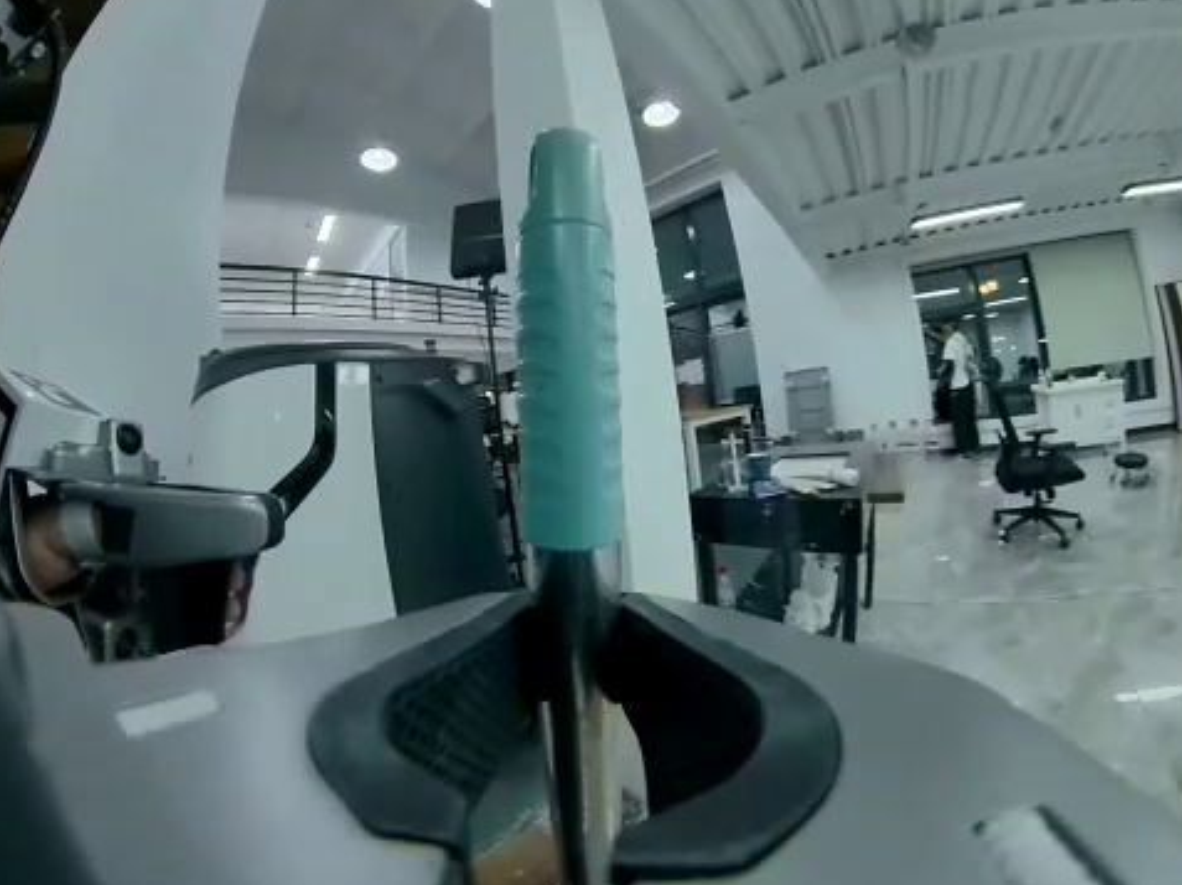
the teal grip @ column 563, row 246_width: 2 cm
